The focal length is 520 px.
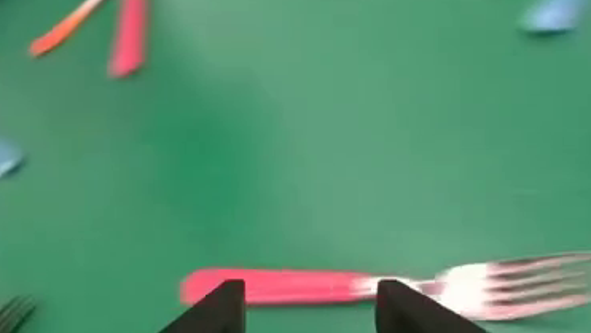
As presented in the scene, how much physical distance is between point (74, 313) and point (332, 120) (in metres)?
0.192

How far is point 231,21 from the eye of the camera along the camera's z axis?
390 millimetres

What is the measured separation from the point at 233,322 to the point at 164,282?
21.8 centimetres

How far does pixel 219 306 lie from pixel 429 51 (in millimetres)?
268

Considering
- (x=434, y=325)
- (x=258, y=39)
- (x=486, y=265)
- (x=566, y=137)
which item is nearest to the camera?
(x=434, y=325)

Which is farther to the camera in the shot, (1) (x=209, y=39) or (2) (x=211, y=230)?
(1) (x=209, y=39)

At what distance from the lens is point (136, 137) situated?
35.5cm

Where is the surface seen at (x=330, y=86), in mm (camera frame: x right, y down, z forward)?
(21, -49, 330)

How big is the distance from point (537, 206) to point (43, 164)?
0.320 meters

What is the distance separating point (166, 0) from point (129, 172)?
0.530ft

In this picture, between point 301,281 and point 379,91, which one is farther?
point 379,91

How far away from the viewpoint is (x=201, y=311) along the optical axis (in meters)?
0.086

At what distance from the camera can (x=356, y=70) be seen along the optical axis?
0.331m

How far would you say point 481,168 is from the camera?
27.3 centimetres

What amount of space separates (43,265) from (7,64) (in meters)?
0.218

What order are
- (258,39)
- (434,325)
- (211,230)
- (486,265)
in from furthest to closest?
(258,39) > (211,230) > (486,265) > (434,325)

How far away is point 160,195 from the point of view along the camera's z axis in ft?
1.058

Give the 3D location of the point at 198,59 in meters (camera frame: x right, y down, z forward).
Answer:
(-0.070, -0.076, 0.378)

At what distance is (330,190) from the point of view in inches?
11.43

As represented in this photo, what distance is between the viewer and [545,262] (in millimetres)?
239

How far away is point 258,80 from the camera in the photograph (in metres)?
0.350

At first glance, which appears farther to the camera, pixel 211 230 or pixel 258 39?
pixel 258 39

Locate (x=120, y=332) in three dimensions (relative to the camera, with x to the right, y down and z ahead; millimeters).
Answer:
(-99, 93, 279)
